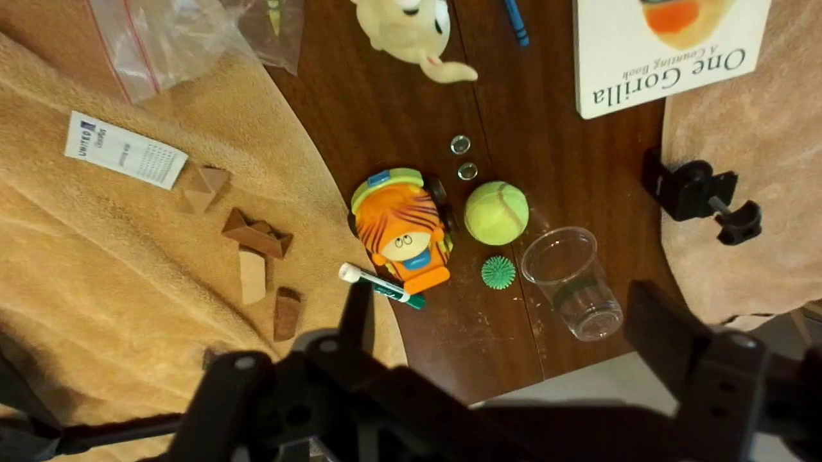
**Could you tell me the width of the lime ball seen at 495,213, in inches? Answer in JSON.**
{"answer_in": 2.4}

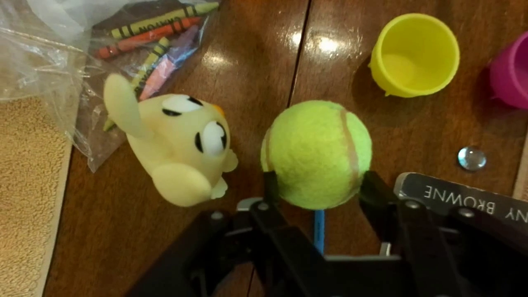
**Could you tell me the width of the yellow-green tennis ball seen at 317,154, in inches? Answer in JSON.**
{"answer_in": 2.2}

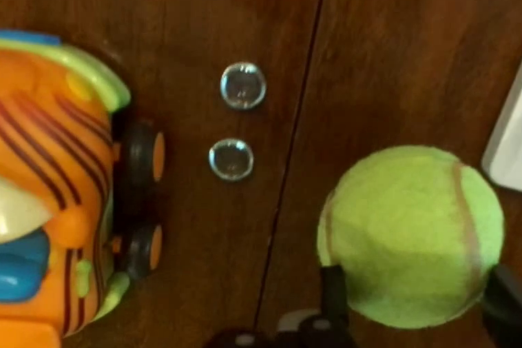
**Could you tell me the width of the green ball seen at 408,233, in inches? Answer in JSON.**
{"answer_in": 2.2}

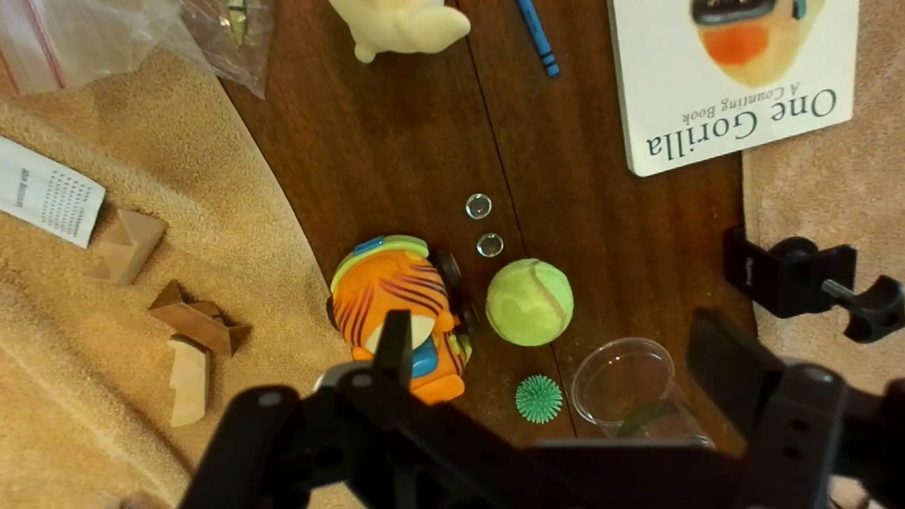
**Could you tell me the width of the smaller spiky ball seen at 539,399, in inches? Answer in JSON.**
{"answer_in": 1.5}

